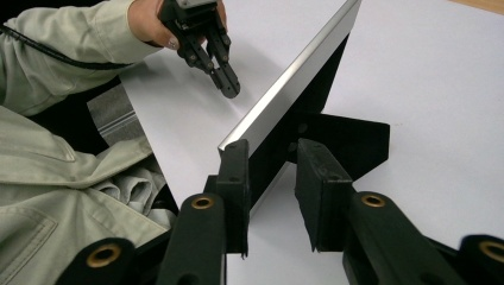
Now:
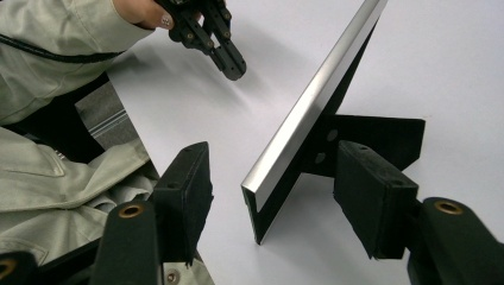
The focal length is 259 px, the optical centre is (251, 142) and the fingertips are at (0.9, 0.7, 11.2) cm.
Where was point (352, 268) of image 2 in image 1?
[312, 258]
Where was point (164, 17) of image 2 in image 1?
[171, 39]
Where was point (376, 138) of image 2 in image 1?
[343, 137]
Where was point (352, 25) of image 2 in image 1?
[322, 32]
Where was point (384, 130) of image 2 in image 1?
[352, 130]
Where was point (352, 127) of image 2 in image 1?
[321, 125]
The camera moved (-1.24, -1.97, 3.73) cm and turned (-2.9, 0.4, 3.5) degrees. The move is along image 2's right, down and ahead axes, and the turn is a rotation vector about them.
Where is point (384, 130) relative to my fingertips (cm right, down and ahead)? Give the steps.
Match in image 1: (352, 130)
Lens distortion: small
Corrected for the turn = (352, 130) rotated by (2.9, -0.4, -3.5) degrees = (349, 111)
Parallax in x = 349 − 384 = -35 px
Pixels from centre = 349 − 251 = 98 px
Depth = (focal length × move right − pixels from centre × move ahead) / parallax = (259 × (-1.24) − 98 × 3.73) / (-35) = (-321.16 − 365.54) / (-35) = -686.7 / (-35) = 19.6 cm
Right of the camera = (x − centre x) × depth / focal length = (384 − 251) × 19.6 / 259 = 10.1 cm
Down from the camera = (y − centre y) × depth / focal length = (130 − 142) × 19.6 / 259 = -0.9 cm
Offset = (right, down, depth) − fingertips = (10.1, -0.9, 19.6) − (0.9, 0.7, 11.2) = (9.2, -1.6, 8.4) cm
Between the fingers? no
